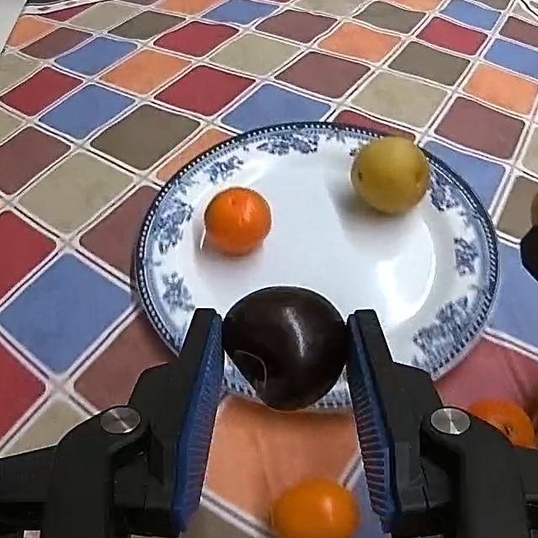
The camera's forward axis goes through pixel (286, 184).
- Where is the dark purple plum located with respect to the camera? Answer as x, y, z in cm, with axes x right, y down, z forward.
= (0.0, 3.6, 10.9)
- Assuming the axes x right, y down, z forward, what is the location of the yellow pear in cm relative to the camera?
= (6.3, -1.3, 31.1)
